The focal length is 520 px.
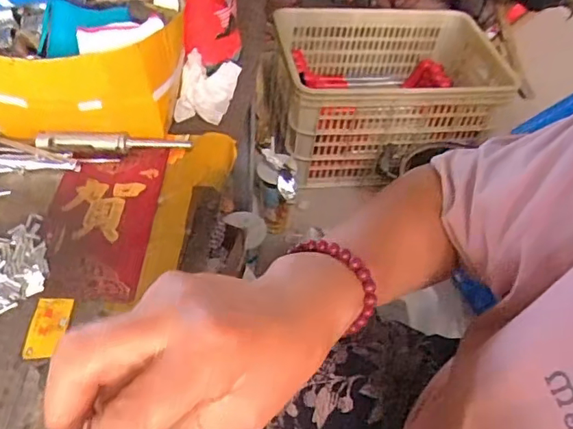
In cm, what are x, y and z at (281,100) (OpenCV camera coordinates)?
(-1.3, -28.9, 131.6)

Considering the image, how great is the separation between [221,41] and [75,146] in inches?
7.50

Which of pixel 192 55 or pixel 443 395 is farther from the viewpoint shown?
pixel 192 55

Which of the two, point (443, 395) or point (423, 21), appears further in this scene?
point (423, 21)

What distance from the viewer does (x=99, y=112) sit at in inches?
17.56

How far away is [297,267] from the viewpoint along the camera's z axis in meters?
0.30

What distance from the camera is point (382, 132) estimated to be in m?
1.20

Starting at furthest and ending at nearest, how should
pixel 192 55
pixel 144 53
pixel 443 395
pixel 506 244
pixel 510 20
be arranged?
pixel 510 20 → pixel 192 55 → pixel 144 53 → pixel 443 395 → pixel 506 244

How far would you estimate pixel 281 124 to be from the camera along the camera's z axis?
4.155 feet

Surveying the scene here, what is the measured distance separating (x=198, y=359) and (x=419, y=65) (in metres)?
1.41

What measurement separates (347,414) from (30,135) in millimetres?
383

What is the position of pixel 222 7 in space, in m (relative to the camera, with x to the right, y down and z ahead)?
(-0.064, -0.208, 0.525)

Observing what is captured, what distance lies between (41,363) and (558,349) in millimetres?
312

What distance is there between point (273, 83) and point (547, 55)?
3.130 feet

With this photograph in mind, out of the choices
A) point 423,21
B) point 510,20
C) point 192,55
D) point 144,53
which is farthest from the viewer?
point 510,20

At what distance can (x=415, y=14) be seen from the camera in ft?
4.62

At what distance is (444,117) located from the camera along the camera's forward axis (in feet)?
4.00

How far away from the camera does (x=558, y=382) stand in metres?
0.27

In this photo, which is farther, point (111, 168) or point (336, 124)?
point (336, 124)

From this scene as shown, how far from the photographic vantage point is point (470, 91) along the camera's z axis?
117.9 centimetres

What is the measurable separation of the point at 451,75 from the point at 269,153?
733 millimetres

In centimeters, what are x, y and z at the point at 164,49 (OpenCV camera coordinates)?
(-10.5, -14.1, 44.5)

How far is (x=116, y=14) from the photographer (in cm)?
45.4
